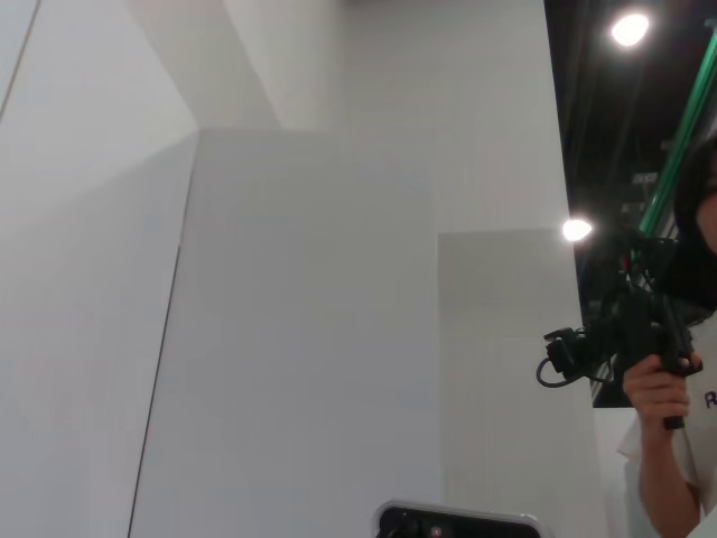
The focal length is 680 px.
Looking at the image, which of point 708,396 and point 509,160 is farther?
point 509,160

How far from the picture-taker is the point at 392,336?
923mm

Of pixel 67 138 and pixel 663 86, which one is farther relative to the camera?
pixel 663 86

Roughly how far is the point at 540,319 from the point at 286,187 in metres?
0.98

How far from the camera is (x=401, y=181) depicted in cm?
103.3

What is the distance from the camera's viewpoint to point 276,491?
2.790 ft

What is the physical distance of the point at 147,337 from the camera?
92.0 cm

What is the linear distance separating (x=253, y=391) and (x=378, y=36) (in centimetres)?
184.8

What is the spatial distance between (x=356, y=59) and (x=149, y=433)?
181.5 centimetres

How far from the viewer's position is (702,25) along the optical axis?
3.02 metres

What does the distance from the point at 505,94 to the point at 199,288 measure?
154.8 cm

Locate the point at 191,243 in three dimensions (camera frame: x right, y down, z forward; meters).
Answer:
(-0.240, -0.043, 1.027)

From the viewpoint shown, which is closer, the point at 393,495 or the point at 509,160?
the point at 393,495

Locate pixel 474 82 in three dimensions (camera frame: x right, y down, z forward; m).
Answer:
(0.409, -0.632, 2.274)

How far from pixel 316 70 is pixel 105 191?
4.284 feet

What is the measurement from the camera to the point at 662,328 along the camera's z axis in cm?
87.7

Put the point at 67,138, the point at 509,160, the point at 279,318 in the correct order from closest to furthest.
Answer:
the point at 67,138 < the point at 279,318 < the point at 509,160

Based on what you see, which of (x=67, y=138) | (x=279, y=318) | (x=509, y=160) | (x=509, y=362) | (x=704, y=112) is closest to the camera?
(x=67, y=138)

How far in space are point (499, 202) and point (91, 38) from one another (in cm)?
142.8

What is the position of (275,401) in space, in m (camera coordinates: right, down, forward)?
(-0.101, 0.171, 0.905)

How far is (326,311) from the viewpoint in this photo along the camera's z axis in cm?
95.4

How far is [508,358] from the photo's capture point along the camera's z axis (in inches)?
69.18

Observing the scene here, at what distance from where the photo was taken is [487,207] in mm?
2021
